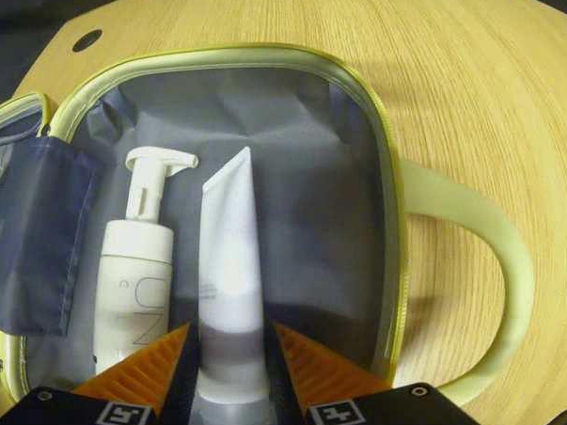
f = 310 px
The photo places pixel (48, 252) at a depth of 161 mm.
The 3D distance between the open suitcase near (224, 61) and the white pump bottle near (137, 266) comes to 151 mm.
The distance between the camera and pixel (272, 194) comes out to 196 mm.
The distance of pixel (219, 389) from the suitcase lid near (17, 247) is about 164 mm.
The distance between the lens and the suitcase lid near (17, 247) is 140 mm.
In terms of distance to the camera, between the open suitcase near (224, 61) and pixel (219, 389) the larger belongs to the open suitcase near (224, 61).
Ranking pixel (317, 97) and the white pump bottle near (137, 266) by depth, the farther comes out as pixel (317, 97).
The distance from the camera to pixel (122, 310) is 142 mm.
